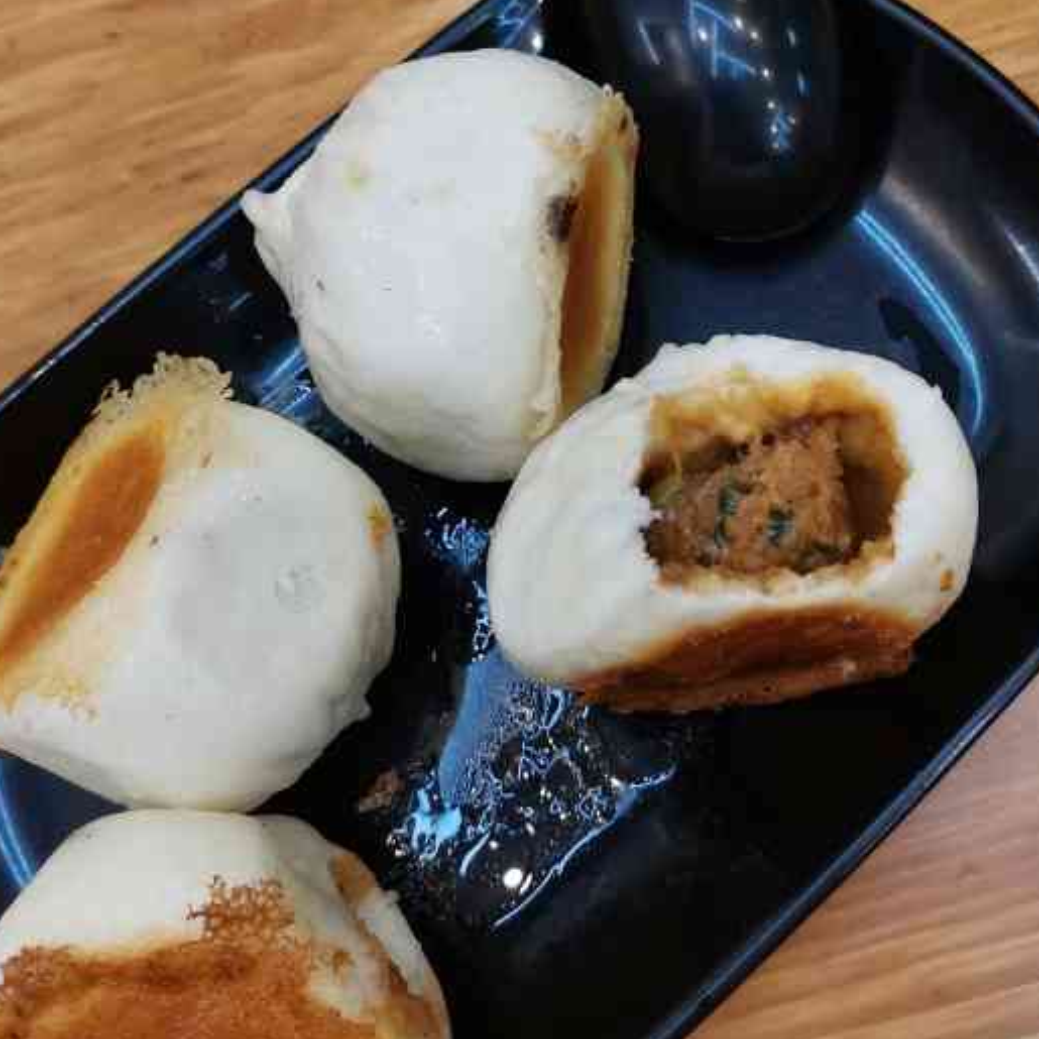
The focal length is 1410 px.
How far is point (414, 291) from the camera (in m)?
0.20
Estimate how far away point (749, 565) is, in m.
0.18
